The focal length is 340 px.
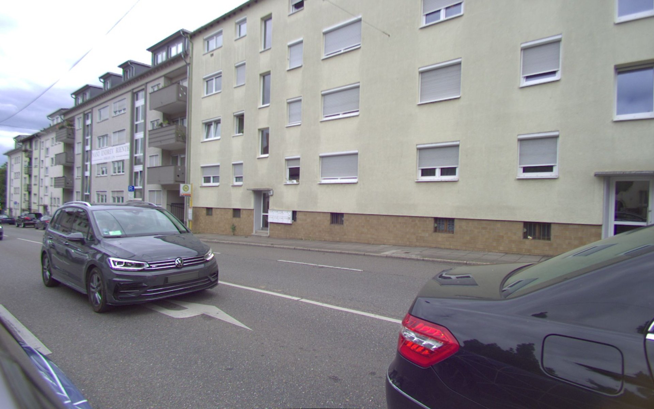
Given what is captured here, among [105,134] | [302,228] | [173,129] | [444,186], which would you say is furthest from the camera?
[105,134]

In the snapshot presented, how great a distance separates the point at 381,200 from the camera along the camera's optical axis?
1409cm

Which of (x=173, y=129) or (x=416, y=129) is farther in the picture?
(x=173, y=129)

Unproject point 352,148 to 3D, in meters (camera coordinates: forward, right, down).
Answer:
(15.06, 1.34, -2.37)

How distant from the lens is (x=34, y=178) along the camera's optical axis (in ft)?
171

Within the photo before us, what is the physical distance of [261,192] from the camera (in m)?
19.4

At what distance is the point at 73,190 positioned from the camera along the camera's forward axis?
41791 mm

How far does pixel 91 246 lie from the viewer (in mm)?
5231

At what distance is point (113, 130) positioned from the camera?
107 feet

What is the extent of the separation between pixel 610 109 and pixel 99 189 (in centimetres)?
3963

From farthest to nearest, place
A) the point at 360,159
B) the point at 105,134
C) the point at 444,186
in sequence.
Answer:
the point at 105,134 → the point at 360,159 → the point at 444,186

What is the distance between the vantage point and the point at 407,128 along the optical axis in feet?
44.0

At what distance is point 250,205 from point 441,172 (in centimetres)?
1093

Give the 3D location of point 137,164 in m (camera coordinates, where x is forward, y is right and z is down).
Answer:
(30.03, -16.28, -3.33)

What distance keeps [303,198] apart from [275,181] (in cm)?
222

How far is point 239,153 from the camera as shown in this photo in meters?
20.1

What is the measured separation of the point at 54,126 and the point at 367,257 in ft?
179

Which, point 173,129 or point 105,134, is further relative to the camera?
point 105,134

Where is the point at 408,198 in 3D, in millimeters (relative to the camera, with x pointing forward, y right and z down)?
(13337, 3394, -172)

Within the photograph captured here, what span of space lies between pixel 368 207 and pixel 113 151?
28.9 m

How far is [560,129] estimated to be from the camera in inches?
404

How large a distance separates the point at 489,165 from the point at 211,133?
59.3ft

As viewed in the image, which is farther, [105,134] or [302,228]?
[105,134]
